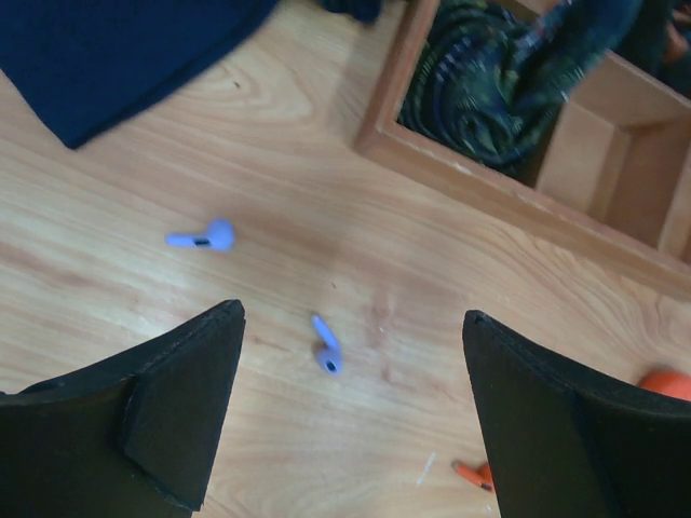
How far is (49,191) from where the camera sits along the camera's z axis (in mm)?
201

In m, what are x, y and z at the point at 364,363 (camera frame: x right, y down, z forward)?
(0.007, 0.057, 0.242)

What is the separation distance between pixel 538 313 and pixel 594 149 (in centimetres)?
11.2

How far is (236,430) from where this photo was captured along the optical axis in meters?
0.227

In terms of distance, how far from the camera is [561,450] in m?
0.077

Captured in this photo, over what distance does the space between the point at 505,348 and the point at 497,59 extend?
0.133 m

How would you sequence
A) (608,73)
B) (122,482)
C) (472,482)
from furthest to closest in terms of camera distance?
(472,482) > (608,73) > (122,482)

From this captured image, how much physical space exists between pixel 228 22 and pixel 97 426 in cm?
20.6

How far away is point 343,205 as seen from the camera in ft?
0.774

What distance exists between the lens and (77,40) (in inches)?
7.77

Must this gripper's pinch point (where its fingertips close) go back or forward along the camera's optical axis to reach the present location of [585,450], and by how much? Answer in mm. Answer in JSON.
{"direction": "back", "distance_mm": 80}

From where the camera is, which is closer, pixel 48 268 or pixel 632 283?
pixel 48 268

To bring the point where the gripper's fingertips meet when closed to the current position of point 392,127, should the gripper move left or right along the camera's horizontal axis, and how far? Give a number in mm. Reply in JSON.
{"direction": "right", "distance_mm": 19}

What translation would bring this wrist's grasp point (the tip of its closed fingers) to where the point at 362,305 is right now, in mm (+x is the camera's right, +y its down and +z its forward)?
(6, 6, 91)

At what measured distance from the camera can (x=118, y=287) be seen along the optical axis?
0.690 ft

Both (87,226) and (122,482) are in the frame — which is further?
(87,226)

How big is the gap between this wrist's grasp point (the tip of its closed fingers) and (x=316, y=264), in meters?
0.088

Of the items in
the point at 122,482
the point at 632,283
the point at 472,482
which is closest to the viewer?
the point at 122,482

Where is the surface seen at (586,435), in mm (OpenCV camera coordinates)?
(39, 29, 69)

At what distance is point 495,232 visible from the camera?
259mm

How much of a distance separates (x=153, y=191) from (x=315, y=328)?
0.361 feet

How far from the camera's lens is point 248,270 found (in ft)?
0.738

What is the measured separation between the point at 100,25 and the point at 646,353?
380 mm

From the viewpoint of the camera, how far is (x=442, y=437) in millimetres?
256

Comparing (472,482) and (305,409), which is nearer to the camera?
(305,409)

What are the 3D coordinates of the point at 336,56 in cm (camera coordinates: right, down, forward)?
(-0.9, -11.4, 23.2)

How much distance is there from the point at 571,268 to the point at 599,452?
0.234 meters
